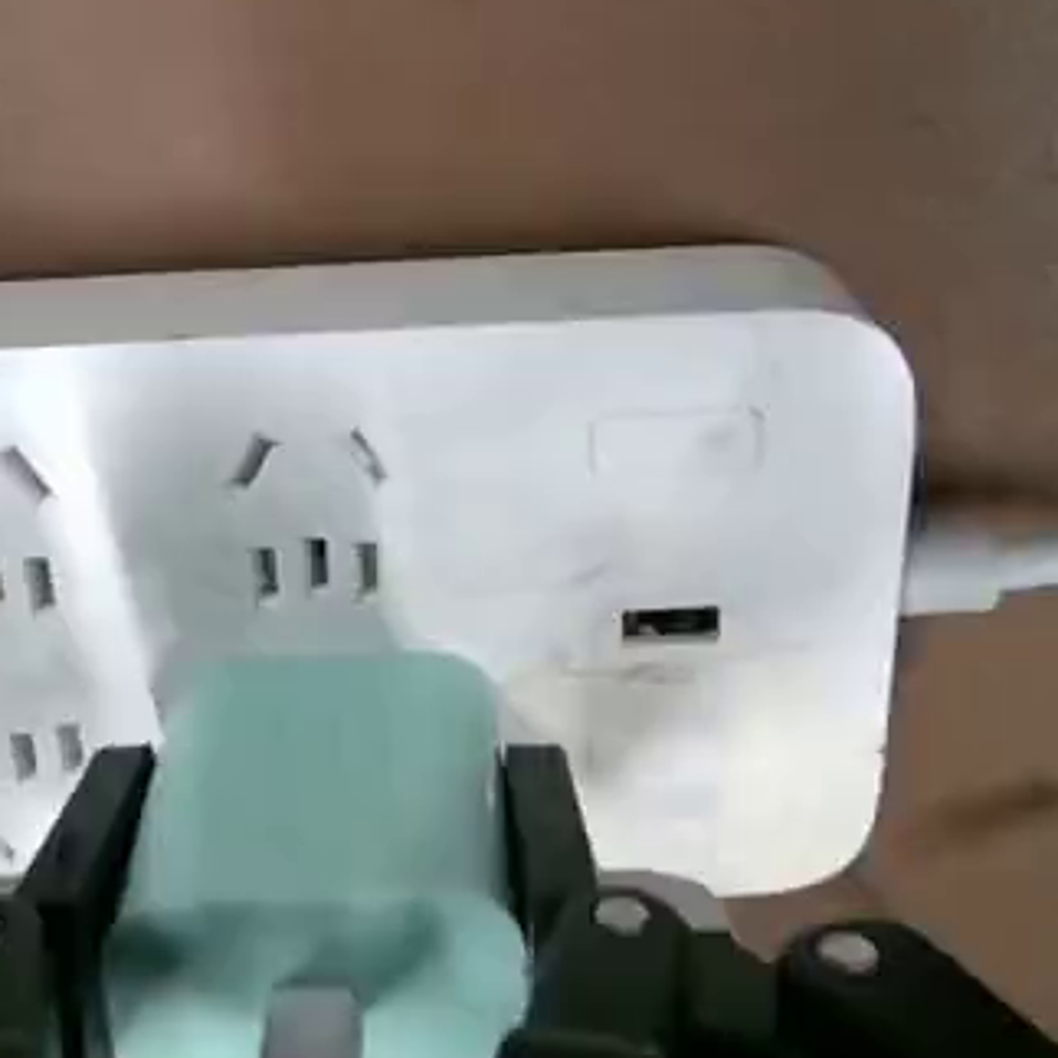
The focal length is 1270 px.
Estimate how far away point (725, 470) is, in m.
0.15
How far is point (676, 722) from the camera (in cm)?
16.5
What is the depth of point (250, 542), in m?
0.15
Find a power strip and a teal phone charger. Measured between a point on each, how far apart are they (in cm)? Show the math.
Power strip: pixel (506, 414), depth ≈ 14.9 cm
Teal phone charger: pixel (316, 794), depth ≈ 13.4 cm
Difference across the image ≈ 4.5 cm
Depth difference = 14.9 - 13.4 = 1.5 cm
Straight-line distance = sqrt(difference across the image^2 + depth difference^2) = sqrt(4.5^2 + 1.5^2) = 4.7 cm
